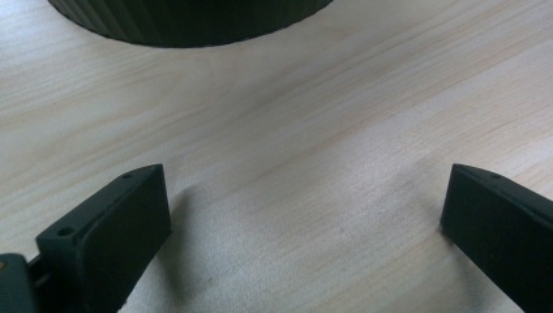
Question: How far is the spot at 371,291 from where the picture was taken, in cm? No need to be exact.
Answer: 9 cm

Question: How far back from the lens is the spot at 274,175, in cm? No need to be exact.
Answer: 11 cm

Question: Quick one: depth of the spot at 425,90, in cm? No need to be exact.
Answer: 13 cm

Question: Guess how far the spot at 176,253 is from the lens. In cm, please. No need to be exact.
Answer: 9 cm

